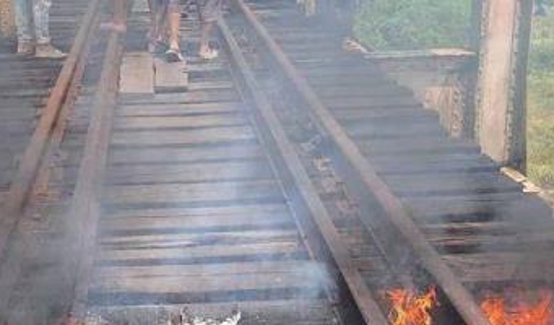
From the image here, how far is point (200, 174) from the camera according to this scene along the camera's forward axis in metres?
5.35

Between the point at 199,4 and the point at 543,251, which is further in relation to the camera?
the point at 199,4

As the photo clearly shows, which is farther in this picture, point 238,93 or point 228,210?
point 238,93

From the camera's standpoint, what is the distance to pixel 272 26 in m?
9.39

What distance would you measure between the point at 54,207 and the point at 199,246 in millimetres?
947

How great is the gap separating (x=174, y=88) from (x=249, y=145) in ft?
5.14

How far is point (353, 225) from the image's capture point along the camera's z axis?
15.1ft

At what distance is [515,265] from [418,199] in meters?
0.91

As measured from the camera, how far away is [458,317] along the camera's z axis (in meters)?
3.46

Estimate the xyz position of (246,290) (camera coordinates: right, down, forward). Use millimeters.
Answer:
(-150, 598, 3837)

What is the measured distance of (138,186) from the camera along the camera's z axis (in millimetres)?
5114

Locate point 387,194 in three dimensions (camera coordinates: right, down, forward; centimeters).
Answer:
(61, 18, 468)

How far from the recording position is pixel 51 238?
4.18m

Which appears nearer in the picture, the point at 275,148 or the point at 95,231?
the point at 95,231

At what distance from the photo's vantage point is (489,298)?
3.87 metres

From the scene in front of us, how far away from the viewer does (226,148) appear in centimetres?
589

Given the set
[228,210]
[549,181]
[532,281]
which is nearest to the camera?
[532,281]

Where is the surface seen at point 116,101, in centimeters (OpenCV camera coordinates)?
(-136, -52, 677)

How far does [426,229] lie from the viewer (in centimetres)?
453

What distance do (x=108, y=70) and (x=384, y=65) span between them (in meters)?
2.60

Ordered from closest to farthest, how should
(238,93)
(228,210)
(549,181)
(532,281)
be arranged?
(532,281)
(228,210)
(238,93)
(549,181)

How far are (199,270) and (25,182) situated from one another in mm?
1291

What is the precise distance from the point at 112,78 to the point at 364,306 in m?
4.38
